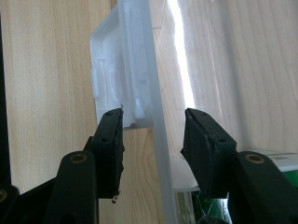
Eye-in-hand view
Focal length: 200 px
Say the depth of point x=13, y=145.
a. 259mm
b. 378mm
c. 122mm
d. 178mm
d. 178mm
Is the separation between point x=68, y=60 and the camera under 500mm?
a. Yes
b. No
a. Yes
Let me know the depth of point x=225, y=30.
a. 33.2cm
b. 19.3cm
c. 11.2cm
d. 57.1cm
b. 19.3cm
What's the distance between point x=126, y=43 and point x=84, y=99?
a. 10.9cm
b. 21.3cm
a. 10.9cm
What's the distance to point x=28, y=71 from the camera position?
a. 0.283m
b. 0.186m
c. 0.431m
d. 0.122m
b. 0.186m
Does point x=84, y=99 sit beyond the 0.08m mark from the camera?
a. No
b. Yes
b. Yes
